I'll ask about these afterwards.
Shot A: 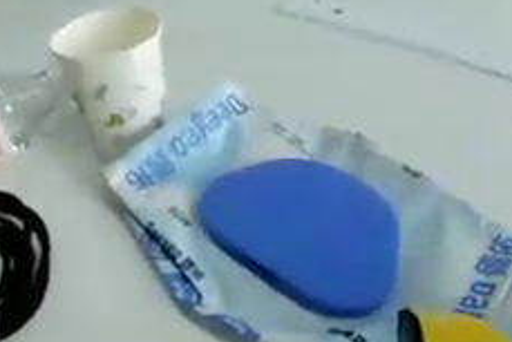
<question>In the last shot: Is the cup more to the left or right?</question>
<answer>left</answer>
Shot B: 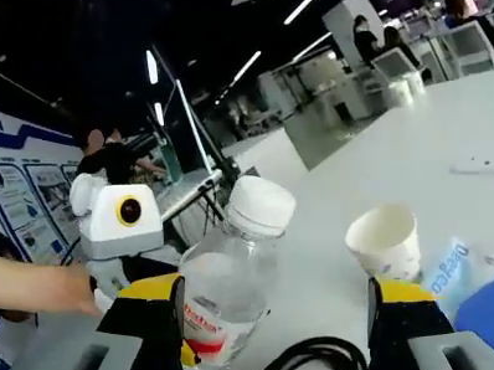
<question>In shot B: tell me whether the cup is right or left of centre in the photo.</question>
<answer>right</answer>
